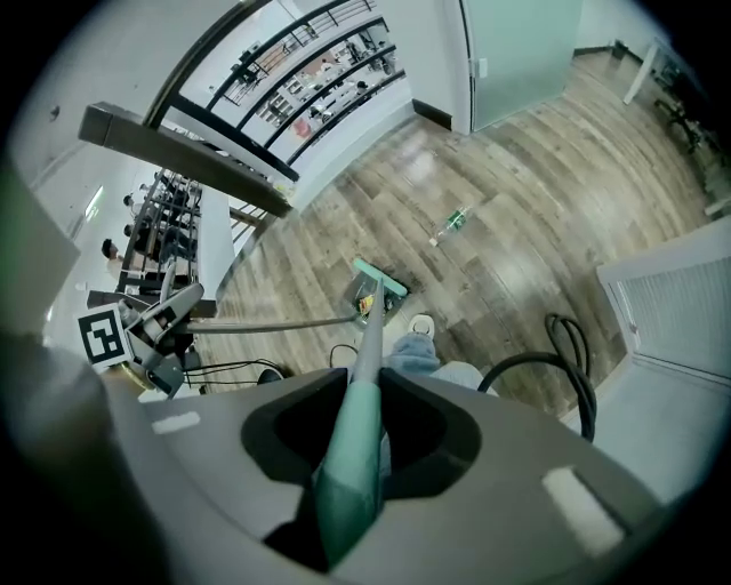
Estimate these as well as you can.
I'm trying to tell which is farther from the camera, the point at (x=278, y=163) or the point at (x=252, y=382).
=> point at (x=252, y=382)
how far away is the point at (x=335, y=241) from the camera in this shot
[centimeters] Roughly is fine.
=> 90
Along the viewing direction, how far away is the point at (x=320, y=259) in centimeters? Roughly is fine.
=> 93
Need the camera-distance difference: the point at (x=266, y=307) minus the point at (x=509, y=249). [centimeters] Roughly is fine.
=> 55
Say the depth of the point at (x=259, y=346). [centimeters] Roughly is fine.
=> 112
